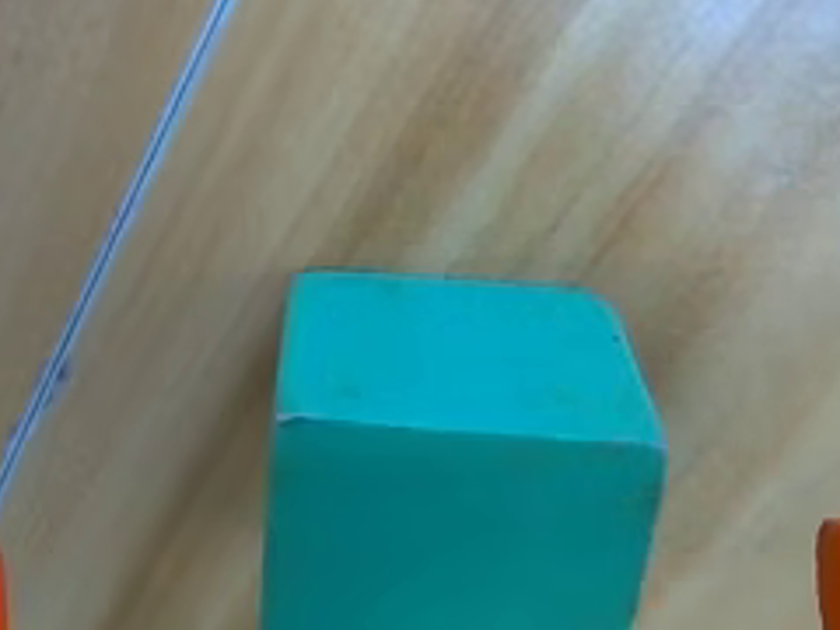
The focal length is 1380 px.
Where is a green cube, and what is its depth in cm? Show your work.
Pixel: (467, 446)
Edge pixels: (272, 496), (652, 522)
Apparent span = √((652 - 272)² + (522 - 496)²) = 381 px
Real span ≈ 3.9 cm
Depth = focal length × real span / apparent span = 1380 × 3.9 / 381 = 14.1 cm
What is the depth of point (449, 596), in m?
0.148
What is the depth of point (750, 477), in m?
0.186
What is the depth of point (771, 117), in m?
0.161
